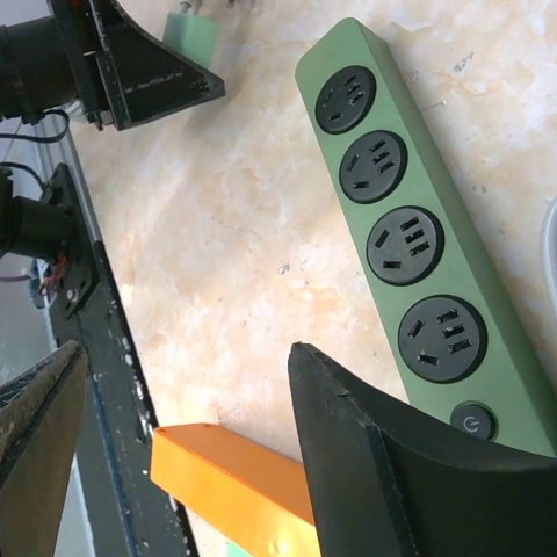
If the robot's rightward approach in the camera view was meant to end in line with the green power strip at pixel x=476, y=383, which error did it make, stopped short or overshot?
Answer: stopped short
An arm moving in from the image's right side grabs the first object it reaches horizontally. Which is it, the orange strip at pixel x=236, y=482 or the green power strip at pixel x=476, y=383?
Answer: the green power strip
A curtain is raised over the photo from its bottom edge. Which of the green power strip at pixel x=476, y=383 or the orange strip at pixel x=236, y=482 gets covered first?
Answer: the orange strip
